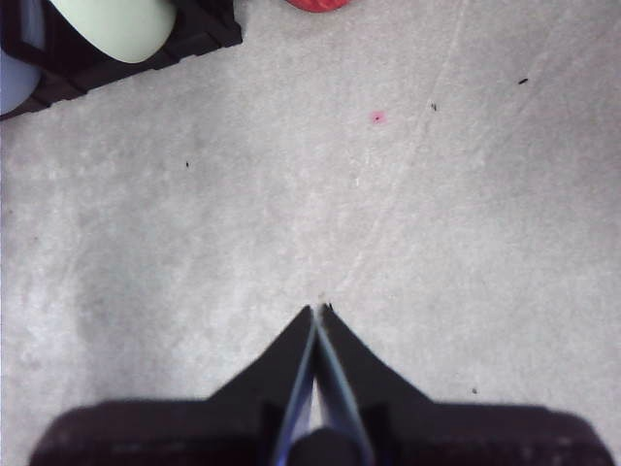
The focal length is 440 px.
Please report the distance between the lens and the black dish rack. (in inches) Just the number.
14.9
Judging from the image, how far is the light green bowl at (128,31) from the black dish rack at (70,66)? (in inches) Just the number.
6.0
